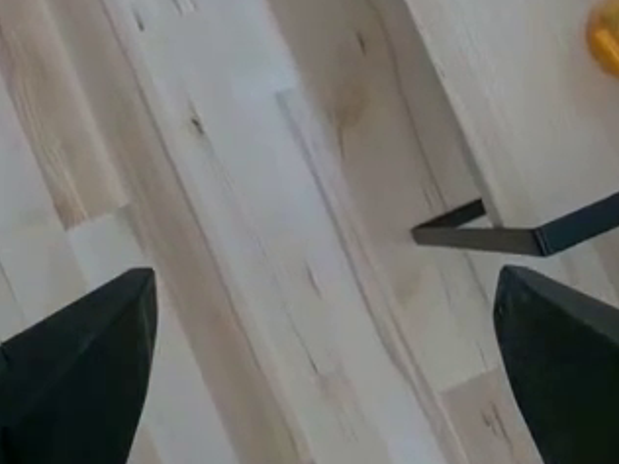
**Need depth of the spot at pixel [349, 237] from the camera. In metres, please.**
0.405 m.

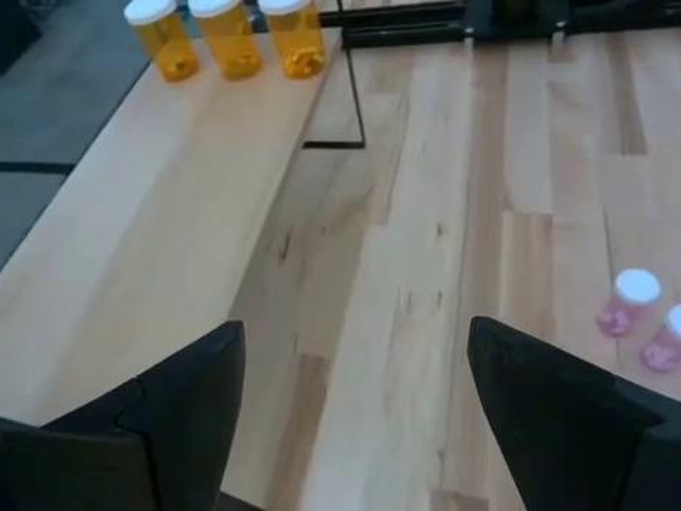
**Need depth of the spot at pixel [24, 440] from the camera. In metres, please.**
0.036 m.

